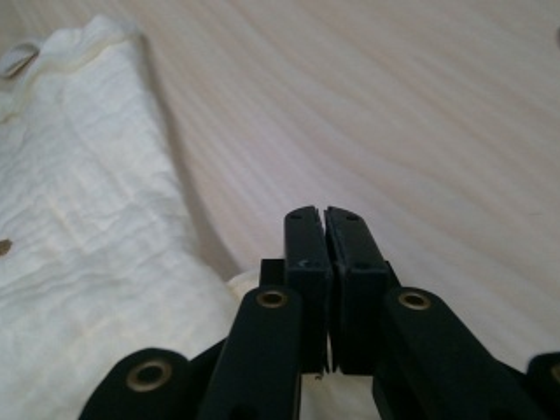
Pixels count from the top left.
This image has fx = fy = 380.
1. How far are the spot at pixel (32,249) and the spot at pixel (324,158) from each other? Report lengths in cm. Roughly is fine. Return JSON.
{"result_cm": 13}
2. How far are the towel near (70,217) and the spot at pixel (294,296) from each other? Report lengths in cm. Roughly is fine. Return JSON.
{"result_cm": 13}
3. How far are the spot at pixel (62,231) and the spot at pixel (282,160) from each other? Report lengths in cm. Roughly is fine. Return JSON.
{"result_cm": 10}
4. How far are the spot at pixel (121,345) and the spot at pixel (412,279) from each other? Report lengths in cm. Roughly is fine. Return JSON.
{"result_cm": 11}
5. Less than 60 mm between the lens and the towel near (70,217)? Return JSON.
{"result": false}
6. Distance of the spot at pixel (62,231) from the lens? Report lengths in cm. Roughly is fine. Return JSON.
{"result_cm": 16}
